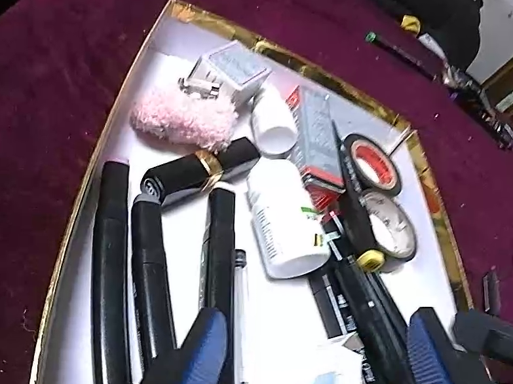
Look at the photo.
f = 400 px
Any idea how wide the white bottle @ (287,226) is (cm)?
About 3.2 centimeters

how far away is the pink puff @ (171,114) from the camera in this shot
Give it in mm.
About 190 millimeters

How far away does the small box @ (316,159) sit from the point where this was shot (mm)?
About 244 millimeters

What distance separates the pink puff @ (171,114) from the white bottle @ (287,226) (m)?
About 0.082 meters

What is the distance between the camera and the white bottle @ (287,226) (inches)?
About 7.7 inches

